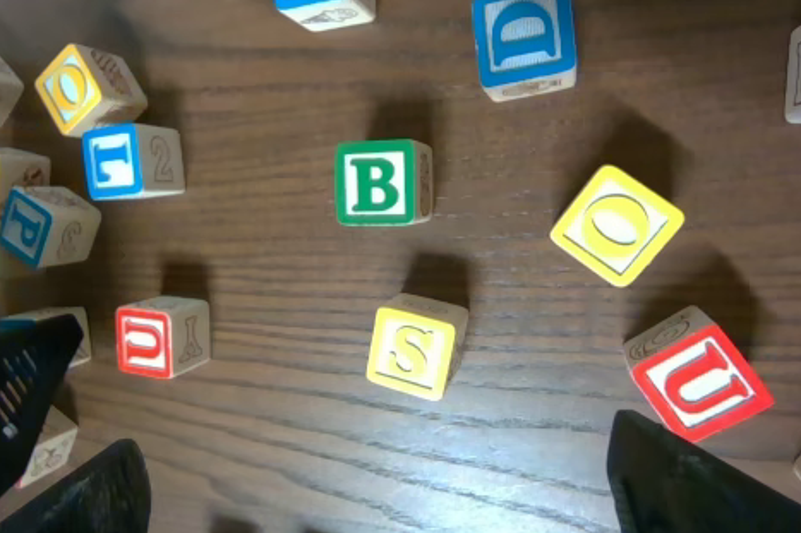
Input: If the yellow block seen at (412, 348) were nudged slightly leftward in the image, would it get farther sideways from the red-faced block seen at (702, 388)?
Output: yes
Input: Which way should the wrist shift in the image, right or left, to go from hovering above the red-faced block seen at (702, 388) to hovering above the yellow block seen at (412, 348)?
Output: left
